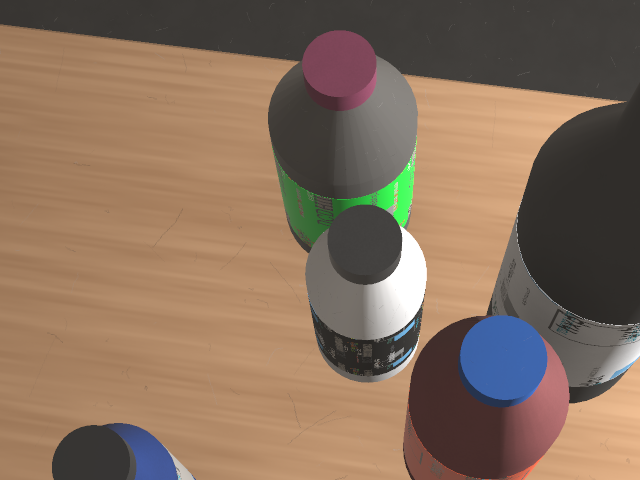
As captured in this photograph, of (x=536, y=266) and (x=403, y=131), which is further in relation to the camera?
(x=403, y=131)

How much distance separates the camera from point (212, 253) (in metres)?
0.641

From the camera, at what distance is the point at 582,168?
1.354 ft

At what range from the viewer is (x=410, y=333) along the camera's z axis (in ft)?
1.831

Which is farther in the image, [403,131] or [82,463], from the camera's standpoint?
[403,131]

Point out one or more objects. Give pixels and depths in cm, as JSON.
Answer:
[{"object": "bottle", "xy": [483, 402], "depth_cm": 42.9}]

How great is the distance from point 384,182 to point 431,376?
10.8 cm

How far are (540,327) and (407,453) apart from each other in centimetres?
9.8

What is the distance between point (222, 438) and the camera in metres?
0.609

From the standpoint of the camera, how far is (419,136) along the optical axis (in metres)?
0.658

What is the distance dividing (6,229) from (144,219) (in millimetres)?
74

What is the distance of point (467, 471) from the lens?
0.474 metres

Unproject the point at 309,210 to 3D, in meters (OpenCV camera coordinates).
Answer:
(-0.005, -0.014, 0.569)

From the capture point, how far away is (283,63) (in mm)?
676

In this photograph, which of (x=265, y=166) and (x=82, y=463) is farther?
(x=265, y=166)

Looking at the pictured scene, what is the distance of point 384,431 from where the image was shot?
0.606m

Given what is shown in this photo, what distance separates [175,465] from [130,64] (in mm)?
255

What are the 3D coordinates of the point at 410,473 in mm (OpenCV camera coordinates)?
(44, 113, 589)
